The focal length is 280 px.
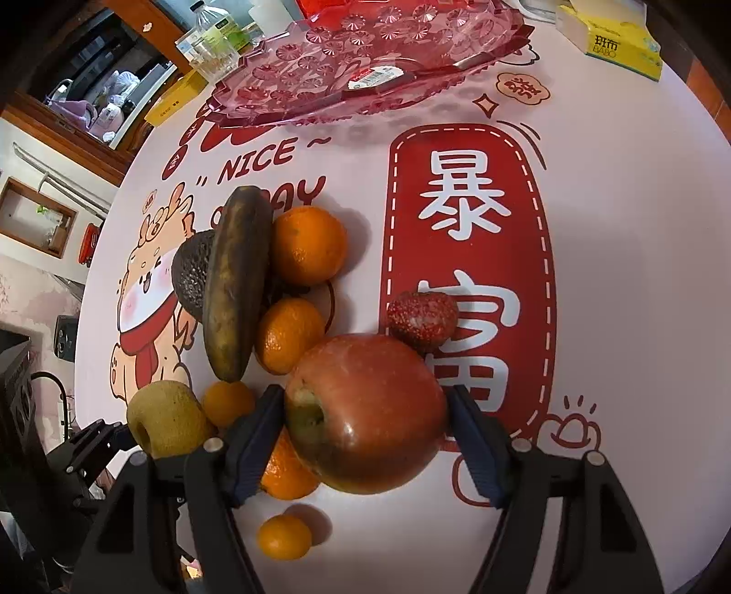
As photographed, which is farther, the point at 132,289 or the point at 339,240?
the point at 132,289

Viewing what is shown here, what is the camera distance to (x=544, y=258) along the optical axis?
127 mm

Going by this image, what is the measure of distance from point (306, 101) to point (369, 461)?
281 mm

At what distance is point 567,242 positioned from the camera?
4.88 inches

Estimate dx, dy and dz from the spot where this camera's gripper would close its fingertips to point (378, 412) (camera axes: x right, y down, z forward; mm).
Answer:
(3, -4, -41)

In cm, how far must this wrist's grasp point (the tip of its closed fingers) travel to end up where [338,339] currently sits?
3.6

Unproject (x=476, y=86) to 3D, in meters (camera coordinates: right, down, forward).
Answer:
(0.093, -0.194, 0.163)

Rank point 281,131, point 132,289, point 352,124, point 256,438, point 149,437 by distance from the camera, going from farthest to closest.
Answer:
point 132,289, point 281,131, point 352,124, point 149,437, point 256,438

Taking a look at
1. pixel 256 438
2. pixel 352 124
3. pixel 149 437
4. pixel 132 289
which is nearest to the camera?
pixel 256 438

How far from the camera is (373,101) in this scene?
112 mm

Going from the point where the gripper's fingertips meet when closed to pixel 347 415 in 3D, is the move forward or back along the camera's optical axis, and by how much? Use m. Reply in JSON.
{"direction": "back", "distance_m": 0.041}

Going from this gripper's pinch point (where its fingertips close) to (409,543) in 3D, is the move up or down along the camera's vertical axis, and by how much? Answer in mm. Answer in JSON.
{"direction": "down", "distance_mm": 92}

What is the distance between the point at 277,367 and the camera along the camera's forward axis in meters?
0.129

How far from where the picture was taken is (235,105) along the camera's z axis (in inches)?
6.47

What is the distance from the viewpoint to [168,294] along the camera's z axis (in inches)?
8.51

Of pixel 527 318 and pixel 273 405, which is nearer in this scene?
pixel 273 405

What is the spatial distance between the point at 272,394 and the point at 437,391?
64 millimetres

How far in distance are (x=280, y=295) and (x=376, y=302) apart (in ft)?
0.173

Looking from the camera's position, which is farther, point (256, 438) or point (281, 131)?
point (281, 131)

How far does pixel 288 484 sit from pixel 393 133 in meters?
0.235

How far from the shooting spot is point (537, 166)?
137 mm

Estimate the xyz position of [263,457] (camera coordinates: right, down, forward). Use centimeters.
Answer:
(-3.6, 4.9, 8.3)

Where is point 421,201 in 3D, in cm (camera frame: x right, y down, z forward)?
(3.3, -6.8, 15.6)

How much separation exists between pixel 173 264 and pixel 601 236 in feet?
0.872

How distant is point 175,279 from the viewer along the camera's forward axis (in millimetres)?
145

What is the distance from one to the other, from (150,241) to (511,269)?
366 mm

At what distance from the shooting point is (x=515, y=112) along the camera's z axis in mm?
148
